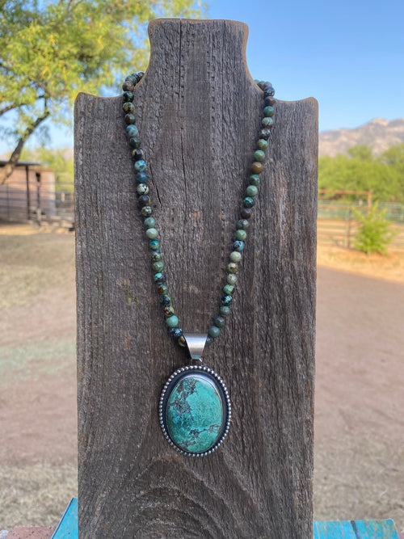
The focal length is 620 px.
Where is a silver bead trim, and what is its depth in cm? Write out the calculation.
Location: (227, 404)
Endpoints: (194, 456), (197, 365)
Size in the image = √((197 - 194)² + (456 - 365)²) = 91 px
Physical size ≈ 6.5 cm
Distance = focal length · physical size / size in the image = 620 · 6.5 / 91 = 44.3 cm
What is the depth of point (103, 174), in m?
0.448
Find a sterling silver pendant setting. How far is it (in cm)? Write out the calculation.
Location: (195, 406)
Endpoints: (193, 334), (195, 456)
Size in the image = √((195 - 193)² + (456 - 334)²) = 122 px
Physical size ≈ 8.6 cm
Distance = focal length · physical size / size in the image = 620 · 8.6 / 122 = 43.7 cm
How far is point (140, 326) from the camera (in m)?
0.454
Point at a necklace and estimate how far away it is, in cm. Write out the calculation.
Location: (193, 381)
Endpoints: (141, 71), (196, 456)
Size in the image = √((196 - 141)² + (456 - 71)²) = 389 px
Physical size ≈ 27.6 cm
Distance = focal length · physical size / size in the image = 620 · 27.6 / 389 = 44.0 cm
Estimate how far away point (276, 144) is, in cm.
44.9
